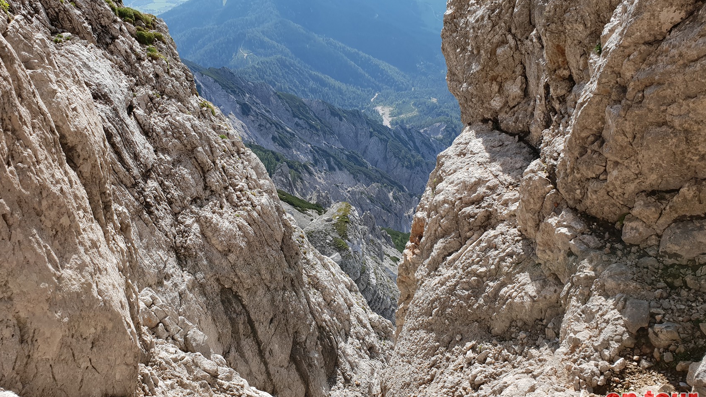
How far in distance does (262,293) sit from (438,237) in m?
13.0

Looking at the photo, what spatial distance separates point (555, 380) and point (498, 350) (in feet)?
9.13

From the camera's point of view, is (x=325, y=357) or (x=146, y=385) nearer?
(x=146, y=385)

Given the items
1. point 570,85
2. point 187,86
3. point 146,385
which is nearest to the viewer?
point 146,385

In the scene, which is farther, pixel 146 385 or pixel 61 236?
pixel 146 385

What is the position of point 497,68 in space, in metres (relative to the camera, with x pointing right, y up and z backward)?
(5.64, 5.07, -17.79)

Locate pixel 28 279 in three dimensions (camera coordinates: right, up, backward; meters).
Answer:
(-5.69, -1.43, -7.86)

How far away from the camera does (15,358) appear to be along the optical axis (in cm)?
767

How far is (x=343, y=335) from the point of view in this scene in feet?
107

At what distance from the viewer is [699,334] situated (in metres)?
8.42

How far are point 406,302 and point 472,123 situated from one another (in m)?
8.58

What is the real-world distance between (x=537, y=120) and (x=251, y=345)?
1837 centimetres

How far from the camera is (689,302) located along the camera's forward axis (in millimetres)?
8813

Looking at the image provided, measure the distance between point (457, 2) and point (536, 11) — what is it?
584 cm

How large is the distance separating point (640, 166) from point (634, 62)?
90.0 inches

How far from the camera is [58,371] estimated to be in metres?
8.49

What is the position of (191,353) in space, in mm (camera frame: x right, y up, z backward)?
(-5497, -5267, -15375)

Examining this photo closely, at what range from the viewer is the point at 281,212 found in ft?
104

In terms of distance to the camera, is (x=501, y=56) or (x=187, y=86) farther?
(x=187, y=86)

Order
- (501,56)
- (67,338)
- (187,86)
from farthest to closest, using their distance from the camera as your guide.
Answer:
(187,86) > (501,56) > (67,338)

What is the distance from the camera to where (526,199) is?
13514 mm

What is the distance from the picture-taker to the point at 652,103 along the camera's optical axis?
964 cm

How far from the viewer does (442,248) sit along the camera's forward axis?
55.1 ft
